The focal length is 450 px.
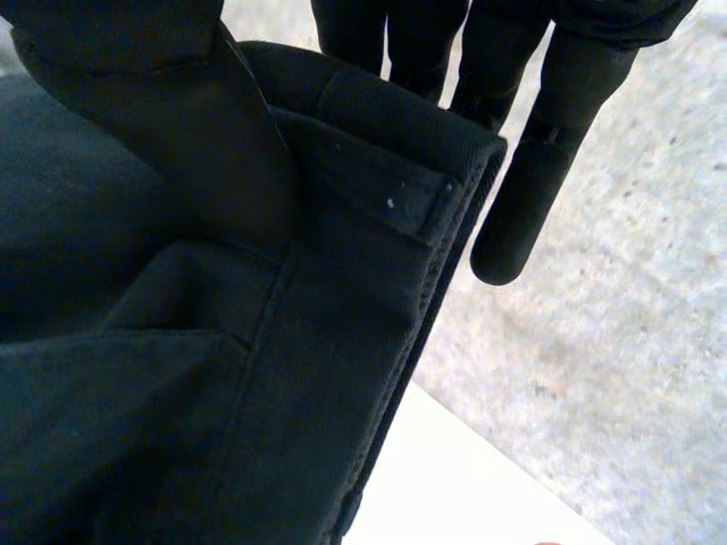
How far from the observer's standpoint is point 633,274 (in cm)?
54.7

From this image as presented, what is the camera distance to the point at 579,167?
55.3 cm

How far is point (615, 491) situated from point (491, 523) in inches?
9.52

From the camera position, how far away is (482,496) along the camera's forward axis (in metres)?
0.505

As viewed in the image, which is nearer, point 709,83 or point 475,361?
point 709,83

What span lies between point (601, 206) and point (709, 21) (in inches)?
8.61

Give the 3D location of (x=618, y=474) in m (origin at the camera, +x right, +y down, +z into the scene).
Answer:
(0.344, 0.273, 0.589)

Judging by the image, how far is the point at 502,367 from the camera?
2.049ft

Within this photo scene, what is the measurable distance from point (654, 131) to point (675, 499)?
462 millimetres

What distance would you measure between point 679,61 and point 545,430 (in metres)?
0.483

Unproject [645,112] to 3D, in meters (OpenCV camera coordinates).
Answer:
(0.334, -0.182, 0.518)

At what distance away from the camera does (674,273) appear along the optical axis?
531 mm

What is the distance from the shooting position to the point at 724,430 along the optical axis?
534 millimetres

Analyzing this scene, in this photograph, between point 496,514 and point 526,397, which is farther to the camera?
point 526,397

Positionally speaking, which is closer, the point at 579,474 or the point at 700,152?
the point at 700,152

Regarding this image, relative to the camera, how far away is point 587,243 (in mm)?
561

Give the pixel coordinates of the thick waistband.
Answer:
[386,183]

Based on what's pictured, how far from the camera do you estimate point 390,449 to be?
0.478 m
